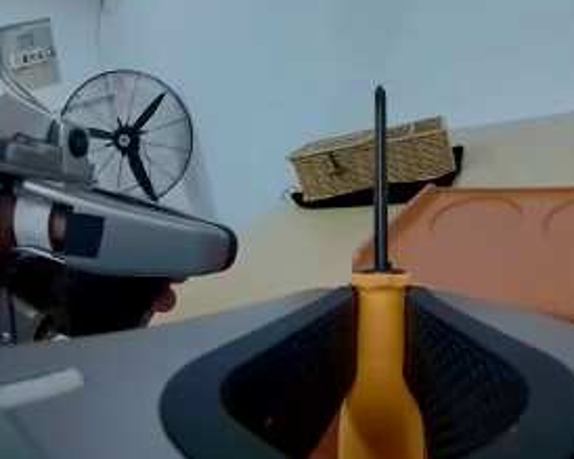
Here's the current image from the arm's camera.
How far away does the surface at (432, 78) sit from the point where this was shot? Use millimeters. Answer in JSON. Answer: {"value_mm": 720}
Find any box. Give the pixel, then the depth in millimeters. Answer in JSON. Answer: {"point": [566, 237], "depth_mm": 167}
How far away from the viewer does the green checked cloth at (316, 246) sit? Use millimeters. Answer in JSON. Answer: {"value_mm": null}
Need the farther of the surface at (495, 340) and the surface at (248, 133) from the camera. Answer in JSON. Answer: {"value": "surface at (248, 133)"}
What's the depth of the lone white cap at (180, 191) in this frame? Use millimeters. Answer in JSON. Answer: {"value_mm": null}
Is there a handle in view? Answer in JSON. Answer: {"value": true}
